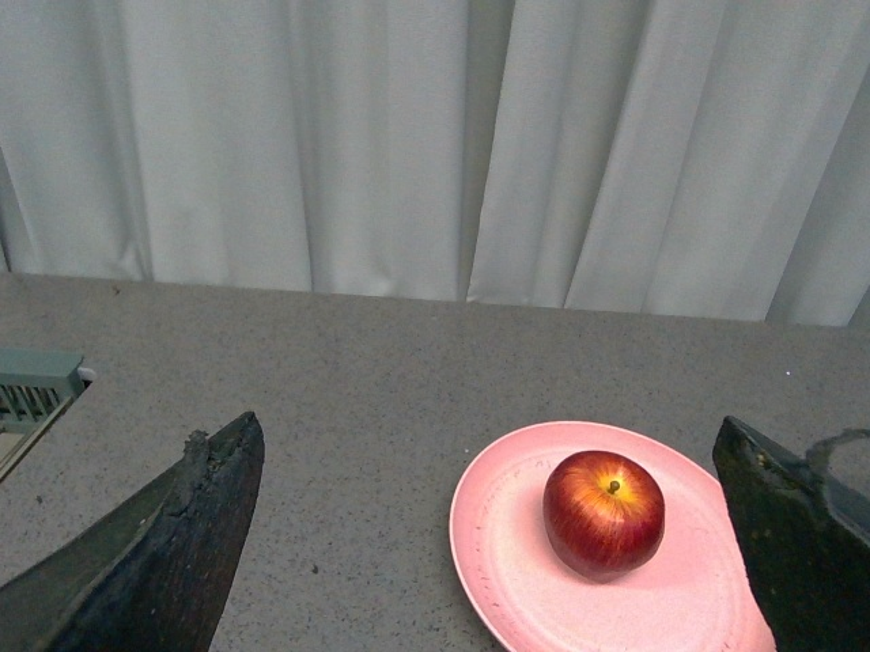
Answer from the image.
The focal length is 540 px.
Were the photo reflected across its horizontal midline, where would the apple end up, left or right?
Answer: right
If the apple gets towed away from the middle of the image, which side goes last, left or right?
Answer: left
